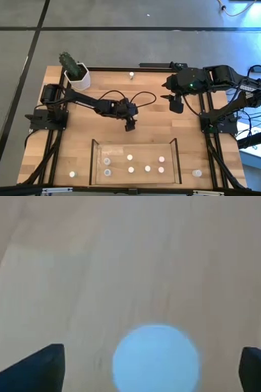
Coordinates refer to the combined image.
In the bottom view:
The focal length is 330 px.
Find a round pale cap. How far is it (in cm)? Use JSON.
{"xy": [157, 369], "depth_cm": 9.7}
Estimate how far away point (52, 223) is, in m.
0.188
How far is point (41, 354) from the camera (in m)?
0.095
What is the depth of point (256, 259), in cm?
17.4
